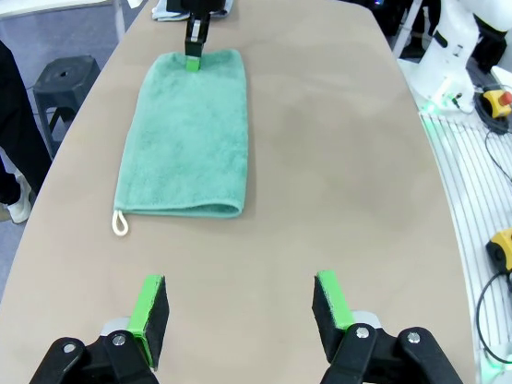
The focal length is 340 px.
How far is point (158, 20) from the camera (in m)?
0.675
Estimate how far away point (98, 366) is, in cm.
8.8
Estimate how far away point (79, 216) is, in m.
0.398
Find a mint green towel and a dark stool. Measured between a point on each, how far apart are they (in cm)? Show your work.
Mint green towel: pixel (184, 155), depth ~ 45.8 cm
Dark stool: pixel (62, 86), depth ~ 122.5 cm
Gap across the image ~ 78.9 cm
Depth gap = 122.5 - 45.8 = 76.7 cm
Straight-line distance = sqrt(gap across the image**2 + depth gap**2) = sqrt(78.9**2 + 76.7**2) = 110.0 cm
